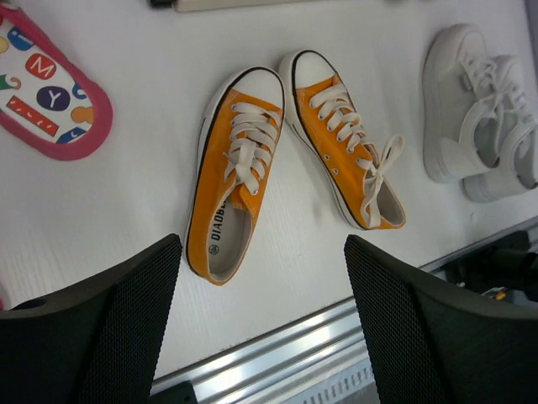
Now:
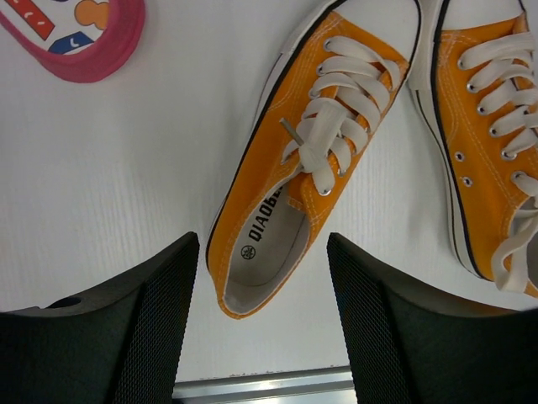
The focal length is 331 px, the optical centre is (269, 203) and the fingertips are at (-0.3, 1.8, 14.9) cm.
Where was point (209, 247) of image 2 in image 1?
[188, 248]
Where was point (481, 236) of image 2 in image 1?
[352, 200]
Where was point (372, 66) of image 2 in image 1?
[262, 116]
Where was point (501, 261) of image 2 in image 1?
[364, 210]
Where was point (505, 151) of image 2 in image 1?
[348, 148]
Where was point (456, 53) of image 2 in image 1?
[307, 100]
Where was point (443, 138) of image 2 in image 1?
[315, 148]
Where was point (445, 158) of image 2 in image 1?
[320, 160]
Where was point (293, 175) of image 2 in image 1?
[232, 188]
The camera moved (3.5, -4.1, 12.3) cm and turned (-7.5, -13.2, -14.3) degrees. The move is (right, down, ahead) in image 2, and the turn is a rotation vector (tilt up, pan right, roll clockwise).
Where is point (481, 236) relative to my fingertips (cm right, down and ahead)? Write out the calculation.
In image 1: (352, 200)
Lens distortion: small
With the camera's turn undone = (352, 200) rotated by (7.5, 13.2, 14.3) degrees = (443, 187)
Parallax in y = 187 - 236 = -49 px
Pixels from centre = 187 - 203 = -16 px
Depth = (focal length * move down - pixels from centre * move ahead) / parallax = (331 * (-4.1) - (-16) * 12.3) / (-49) = (-1357.1 - (-196.8)) / (-49) = -1160.3 / (-49) = 23.7 cm
Right of the camera = (x - centre x) * depth / focal length = (481 - 269) * 23.7 / 331 = 15.2 cm
Down from the camera = (y - centre y) * depth / focal length = (236 - 203) * 23.7 / 331 = 2.4 cm
Offset = (right, down, depth) - fingertips = (15.2, 2.4, 23.7) - (-0.3, 1.8, 14.9) = (15.5, 0.6, 8.8) cm
Is that point where the fingertips would close? no
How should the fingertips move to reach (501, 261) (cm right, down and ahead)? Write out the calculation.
In image 1: (364, 210)
Lens distortion: small
With the camera's turn undone = (364, 210) rotated by (7.5, 13.2, 14.3) degrees = (454, 201)
Parallax in y = 201 - 261 = -60 px
Pixels from centre = 201 - 203 = -2 px
Depth = (focal length * move down - pixels from centre * move ahead) / parallax = (331 * (-4.1) - (-2) * 12.3) / (-60) = (-1357.1 - (-24.6)) / (-60) = -1332.5 / (-60) = 22.2 cm
Right of the camera ~ 15.7 cm
Down from the camera ~ 3.9 cm
Offset = (right, down, depth) - fingertips = (15.7, 3.9, 22.2) - (-0.3, 1.8, 14.9) = (16.0, 2.1, 7.3) cm
Is that point where the fingertips would close? no
